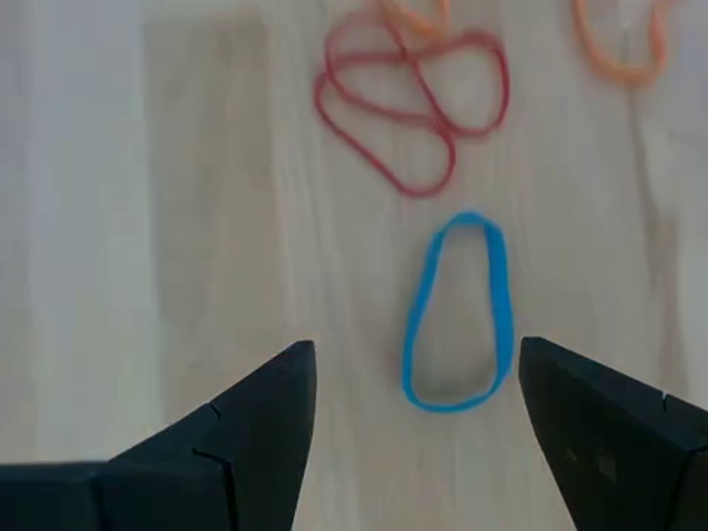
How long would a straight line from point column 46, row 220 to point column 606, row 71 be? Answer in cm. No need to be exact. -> I get 22 centimetres.
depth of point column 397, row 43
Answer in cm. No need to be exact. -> Looks like 19 centimetres.
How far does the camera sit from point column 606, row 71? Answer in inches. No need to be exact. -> Around 7 inches.
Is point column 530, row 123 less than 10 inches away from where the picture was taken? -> yes
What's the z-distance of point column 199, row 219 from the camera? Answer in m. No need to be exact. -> Point column 199, row 219 sits about 0.18 metres away.
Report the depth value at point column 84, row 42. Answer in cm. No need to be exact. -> Maybe 19 centimetres.
